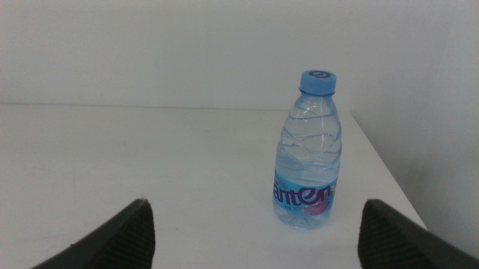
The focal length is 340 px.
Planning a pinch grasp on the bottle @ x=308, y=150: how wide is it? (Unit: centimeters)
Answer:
I'd put it at 6.3 cm.
